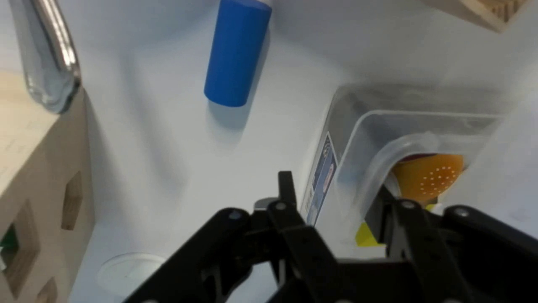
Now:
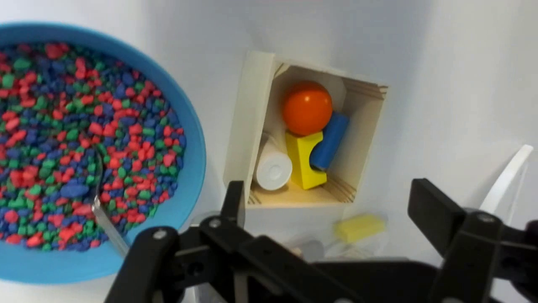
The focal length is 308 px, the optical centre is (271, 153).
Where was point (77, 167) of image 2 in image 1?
out of view
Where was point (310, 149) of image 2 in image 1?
out of view
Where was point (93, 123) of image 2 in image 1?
out of view
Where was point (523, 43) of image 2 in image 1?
out of view
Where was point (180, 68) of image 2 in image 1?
out of view
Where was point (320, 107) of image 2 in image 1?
out of view
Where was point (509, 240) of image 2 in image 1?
on the gripper
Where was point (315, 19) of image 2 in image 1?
out of view
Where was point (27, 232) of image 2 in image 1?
out of view
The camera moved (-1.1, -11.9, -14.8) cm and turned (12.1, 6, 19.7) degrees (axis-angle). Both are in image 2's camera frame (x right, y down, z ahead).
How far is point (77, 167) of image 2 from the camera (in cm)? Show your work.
In image 1: out of view, so can't triangulate
Estimated depth: about 23.3 cm
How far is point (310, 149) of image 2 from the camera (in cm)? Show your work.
In image 1: out of view, so can't triangulate
Estimated depth: about 31.9 cm
